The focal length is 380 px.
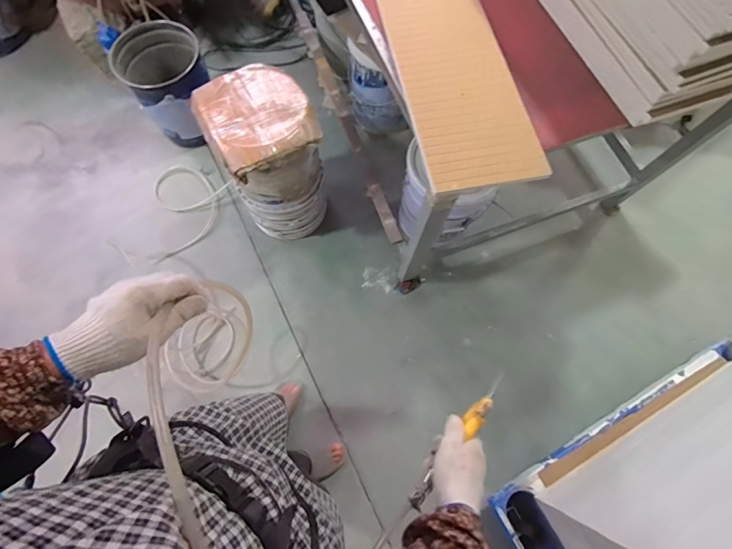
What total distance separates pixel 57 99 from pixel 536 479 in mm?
2192

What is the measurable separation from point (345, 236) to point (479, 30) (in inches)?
30.66

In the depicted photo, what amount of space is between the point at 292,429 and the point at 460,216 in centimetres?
82.2

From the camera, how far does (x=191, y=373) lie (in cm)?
121.2

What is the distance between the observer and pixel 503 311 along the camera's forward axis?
4.257 ft

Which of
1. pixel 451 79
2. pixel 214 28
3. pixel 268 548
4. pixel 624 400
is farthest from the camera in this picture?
pixel 214 28

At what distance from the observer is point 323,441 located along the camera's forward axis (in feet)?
3.765

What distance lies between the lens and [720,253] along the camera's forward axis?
146.3cm

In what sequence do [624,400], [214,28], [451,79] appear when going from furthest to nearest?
[214,28], [624,400], [451,79]

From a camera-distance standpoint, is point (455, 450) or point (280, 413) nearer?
point (455, 450)

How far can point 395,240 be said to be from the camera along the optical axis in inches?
47.10

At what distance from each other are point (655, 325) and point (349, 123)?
1.175 metres

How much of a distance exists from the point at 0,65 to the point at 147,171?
85.1cm

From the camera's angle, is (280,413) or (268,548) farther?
(280,413)

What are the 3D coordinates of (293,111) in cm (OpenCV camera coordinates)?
(-18.4, -41.2, 94.1)

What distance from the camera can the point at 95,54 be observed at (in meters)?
1.421

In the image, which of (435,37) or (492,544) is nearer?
(435,37)

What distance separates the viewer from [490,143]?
704 mm

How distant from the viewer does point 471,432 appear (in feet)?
1.864

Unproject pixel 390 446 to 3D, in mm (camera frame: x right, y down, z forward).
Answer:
(74, 530, 1198)

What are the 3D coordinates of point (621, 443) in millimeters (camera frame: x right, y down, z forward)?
(669, 442, 1033)

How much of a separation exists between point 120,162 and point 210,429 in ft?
4.237

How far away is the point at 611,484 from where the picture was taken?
2.936 feet
